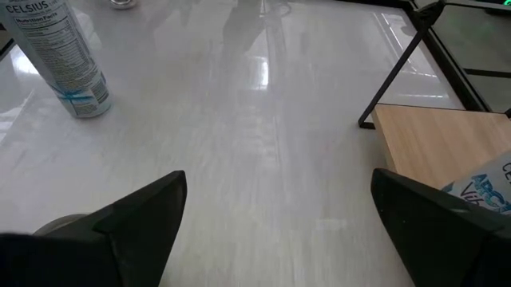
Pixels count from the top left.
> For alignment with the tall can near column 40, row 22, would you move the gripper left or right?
left
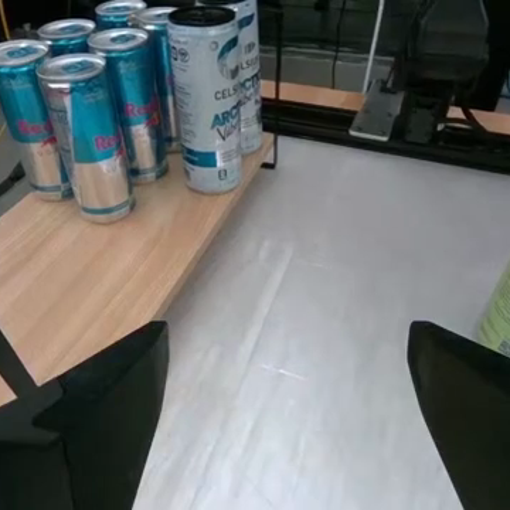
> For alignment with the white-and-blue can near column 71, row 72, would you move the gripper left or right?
left
